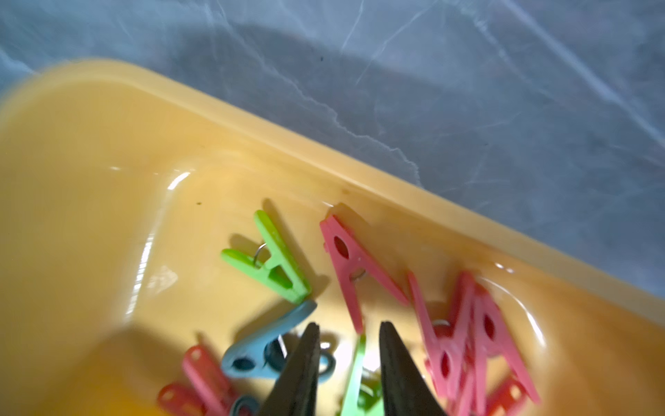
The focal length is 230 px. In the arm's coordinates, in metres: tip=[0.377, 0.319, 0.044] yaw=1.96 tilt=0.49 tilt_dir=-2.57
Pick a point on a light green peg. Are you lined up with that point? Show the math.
Light green peg: at (357, 363)
Where the gripper would land: (347, 312)
Error right in the picture ≈ 0.005 m
Error up in the picture ≈ -0.028 m
Picture right, in the arm's axes = (cos(yaw), sin(yaw)) = (cos(1.96), sin(1.96)) = (-0.379, 0.925)
Picture up, in the arm's axes = (-sin(yaw), cos(yaw)) = (-0.925, -0.379)
Move = error right × picture right + error up × picture up = 0.005 × (-0.379, 0.925) + (-0.028) × (-0.925, -0.379) = (0.024, 0.015) m
Goal = tip + move = (0.377, 0.319) + (0.024, 0.015) = (0.401, 0.334) m
Distance to move = √(0.024² + 0.015²) = 0.028 m
Lined up (within 0.02 m)? 0.028 ≥ 0.02, so no
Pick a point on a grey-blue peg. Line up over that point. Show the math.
Grey-blue peg: at (267, 346)
Where the gripper would land: (347, 312)
Error right in the picture ≈ -0.041 m
Error up in the picture ≈ -0.019 m
Picture right, in the arm's axes = (cos(yaw), sin(yaw)) = (cos(1.96), sin(1.96)) = (-0.379, 0.925)
Picture up, in the arm's axes = (-sin(yaw), cos(yaw)) = (-0.925, -0.379)
Move = error right × picture right + error up × picture up = -0.041 × (-0.379, 0.925) + (-0.019) × (-0.925, -0.379) = (0.033, -0.031) m
Goal = tip + move = (0.377, 0.319) + (0.033, -0.031) = (0.410, 0.288) m
Distance to move = √(0.033² + (-0.031)²) = 0.045 m
Already lined up (within 0.02 m)? 0.045 ≥ 0.02, so no
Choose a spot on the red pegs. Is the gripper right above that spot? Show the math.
Red pegs: at (464, 338)
Where the gripper would land: (347, 312)
Error right in the picture ≈ 0.055 m
Error up in the picture ≈ -0.008 m
Picture right, in the arm's axes = (cos(yaw), sin(yaw)) = (cos(1.96), sin(1.96)) = (-0.379, 0.925)
Picture up, in the arm's axes = (-sin(yaw), cos(yaw)) = (-0.925, -0.379)
Move = error right × picture right + error up × picture up = 0.055 × (-0.379, 0.925) + (-0.008) × (-0.925, -0.379) = (-0.013, 0.054) m
Goal = tip + move = (0.377, 0.319) + (-0.013, 0.054) = (0.364, 0.373) m
Distance to move = √((-0.013)² + 0.054²) = 0.056 m
Lined up (within 0.02 m)? 0.056 ≥ 0.02, so no
